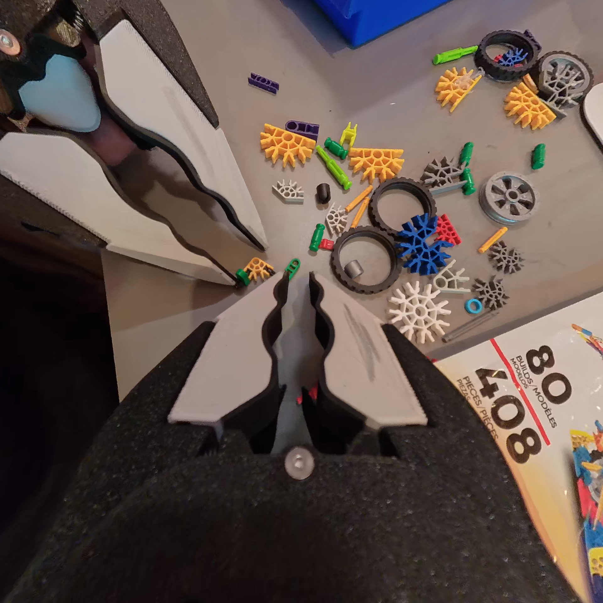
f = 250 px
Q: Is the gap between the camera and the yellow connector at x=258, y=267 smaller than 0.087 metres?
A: no
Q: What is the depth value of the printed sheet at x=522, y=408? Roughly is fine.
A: 14 centimetres
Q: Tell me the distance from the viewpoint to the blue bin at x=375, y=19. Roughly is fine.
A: 18 centimetres
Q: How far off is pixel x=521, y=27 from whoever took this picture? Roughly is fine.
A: 21 centimetres
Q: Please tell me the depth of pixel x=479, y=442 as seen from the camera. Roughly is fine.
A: 6 centimetres
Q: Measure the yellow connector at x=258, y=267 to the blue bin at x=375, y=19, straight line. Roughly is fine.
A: 20 centimetres
